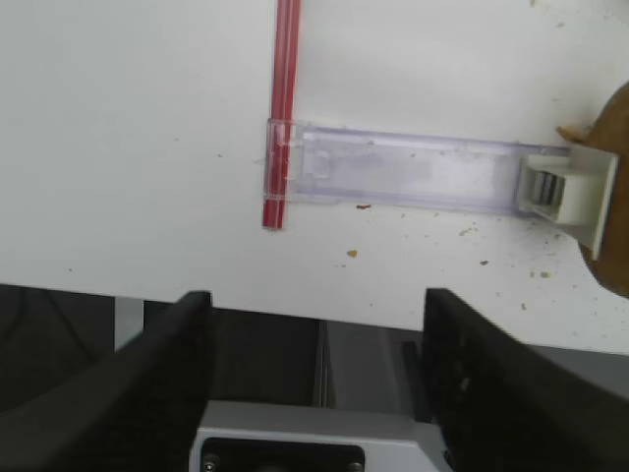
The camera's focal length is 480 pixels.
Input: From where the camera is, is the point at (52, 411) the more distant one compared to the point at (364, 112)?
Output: No
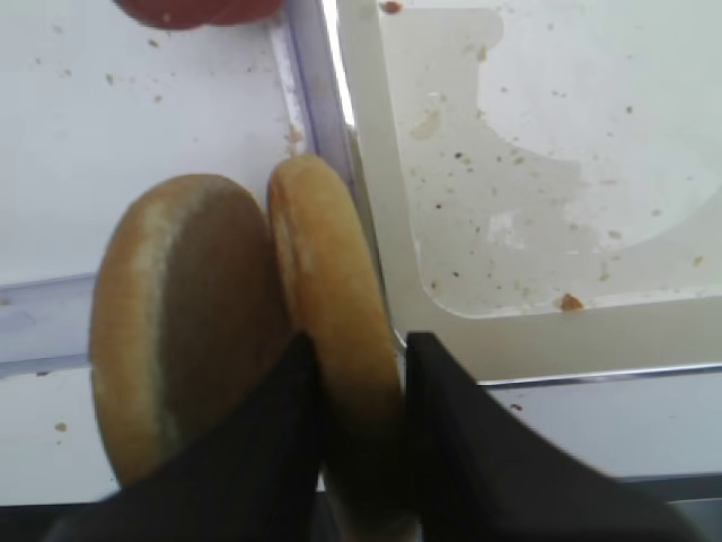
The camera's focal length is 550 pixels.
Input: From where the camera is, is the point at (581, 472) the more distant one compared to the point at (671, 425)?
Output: No
